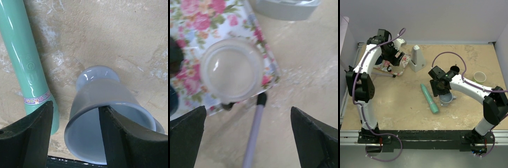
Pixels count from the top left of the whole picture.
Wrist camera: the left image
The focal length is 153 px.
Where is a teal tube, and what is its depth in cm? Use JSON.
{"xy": [20, 52], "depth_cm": 16.6}
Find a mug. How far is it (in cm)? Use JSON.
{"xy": [101, 88], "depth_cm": 16.3}
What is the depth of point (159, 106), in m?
0.246
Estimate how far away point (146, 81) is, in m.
0.222
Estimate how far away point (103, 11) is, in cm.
17.5
